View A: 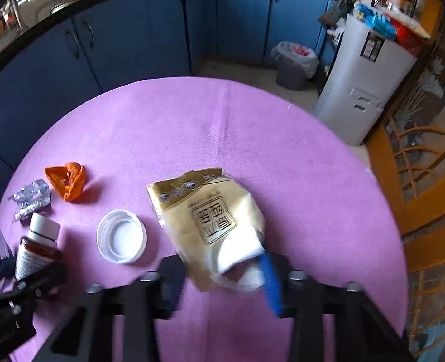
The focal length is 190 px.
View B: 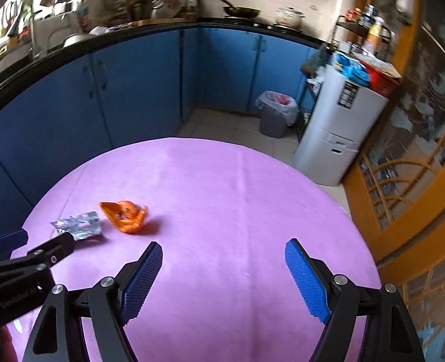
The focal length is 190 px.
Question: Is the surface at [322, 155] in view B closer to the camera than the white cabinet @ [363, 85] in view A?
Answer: no

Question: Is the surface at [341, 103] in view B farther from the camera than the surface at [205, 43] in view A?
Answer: no

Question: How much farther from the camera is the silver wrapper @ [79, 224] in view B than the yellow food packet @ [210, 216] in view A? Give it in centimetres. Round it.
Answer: 7 centimeters

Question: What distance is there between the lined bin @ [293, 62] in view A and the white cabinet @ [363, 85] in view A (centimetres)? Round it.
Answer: 50 centimeters

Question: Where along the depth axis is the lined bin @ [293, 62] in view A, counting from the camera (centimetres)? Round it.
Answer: 96 centimeters

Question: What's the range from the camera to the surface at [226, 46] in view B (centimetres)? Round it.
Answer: 114 centimeters

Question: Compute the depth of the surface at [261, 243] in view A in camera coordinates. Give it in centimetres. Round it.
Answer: 9 centimeters

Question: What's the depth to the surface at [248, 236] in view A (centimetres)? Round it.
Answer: 10 centimeters

